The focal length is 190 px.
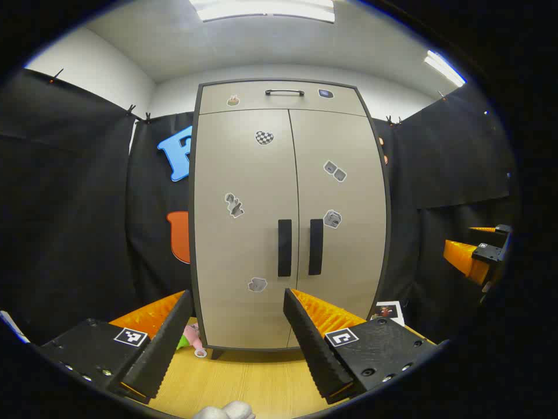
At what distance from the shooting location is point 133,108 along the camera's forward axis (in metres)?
0.81

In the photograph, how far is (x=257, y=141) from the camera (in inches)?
17.73

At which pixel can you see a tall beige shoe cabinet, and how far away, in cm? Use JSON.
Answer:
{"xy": [288, 215], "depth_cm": 43.1}

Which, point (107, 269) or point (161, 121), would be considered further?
point (161, 121)

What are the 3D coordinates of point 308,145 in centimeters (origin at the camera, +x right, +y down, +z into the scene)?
(7.9, -18.1, 43.9)

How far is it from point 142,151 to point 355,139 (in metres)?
1.13

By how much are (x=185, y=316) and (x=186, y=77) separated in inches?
71.46

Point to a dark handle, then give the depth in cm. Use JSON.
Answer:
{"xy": [284, 91], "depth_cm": 44.7}

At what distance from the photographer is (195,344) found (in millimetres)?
450

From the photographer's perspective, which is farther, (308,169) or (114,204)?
(114,204)

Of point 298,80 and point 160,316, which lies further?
point 298,80

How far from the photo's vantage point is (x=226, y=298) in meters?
0.42

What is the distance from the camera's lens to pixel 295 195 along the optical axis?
432 millimetres

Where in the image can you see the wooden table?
[244, 377]

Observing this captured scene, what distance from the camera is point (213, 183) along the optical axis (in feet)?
1.43

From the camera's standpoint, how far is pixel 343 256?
0.41 m

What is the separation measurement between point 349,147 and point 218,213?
14.98 inches

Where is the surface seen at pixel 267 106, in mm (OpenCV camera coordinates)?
(-18, -333, 456)

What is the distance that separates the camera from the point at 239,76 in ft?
3.68

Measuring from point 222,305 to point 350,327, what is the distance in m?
0.44
